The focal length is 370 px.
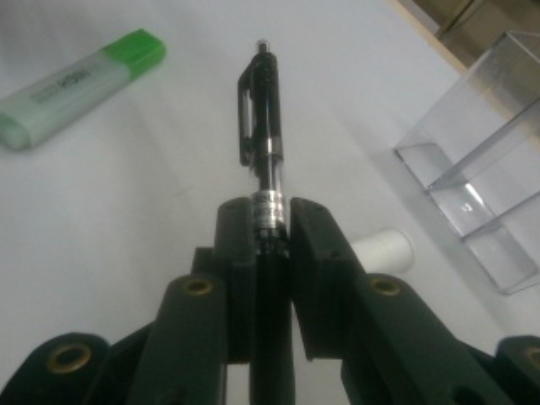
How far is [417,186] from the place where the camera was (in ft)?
0.916

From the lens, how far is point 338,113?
29.2cm

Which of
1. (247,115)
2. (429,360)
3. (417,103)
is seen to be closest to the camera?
(429,360)

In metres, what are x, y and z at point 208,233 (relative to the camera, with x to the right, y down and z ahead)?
(-0.031, 0.016, 0.182)

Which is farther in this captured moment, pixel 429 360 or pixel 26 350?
pixel 26 350

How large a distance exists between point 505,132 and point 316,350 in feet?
0.692

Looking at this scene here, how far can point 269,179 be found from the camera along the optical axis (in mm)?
98

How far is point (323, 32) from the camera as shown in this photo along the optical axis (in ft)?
1.181

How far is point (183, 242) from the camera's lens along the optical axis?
0.174m

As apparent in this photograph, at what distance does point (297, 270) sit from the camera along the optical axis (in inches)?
3.28

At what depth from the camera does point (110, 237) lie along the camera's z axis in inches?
6.29

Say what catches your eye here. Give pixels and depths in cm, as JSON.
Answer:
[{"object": "pen", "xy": [260, 108], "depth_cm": 11.5}, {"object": "highlighter", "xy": [75, 83], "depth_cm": 18.3}, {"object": "organizer", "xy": [503, 169], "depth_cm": 23.2}]

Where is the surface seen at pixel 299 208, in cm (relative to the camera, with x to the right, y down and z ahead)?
(0.7, 0.1, 9.3)

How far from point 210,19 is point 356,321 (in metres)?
0.290

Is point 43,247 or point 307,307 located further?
point 43,247

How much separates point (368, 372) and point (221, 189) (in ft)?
0.488

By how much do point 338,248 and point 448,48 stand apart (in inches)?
72.04

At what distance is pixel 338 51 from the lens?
35.2 centimetres
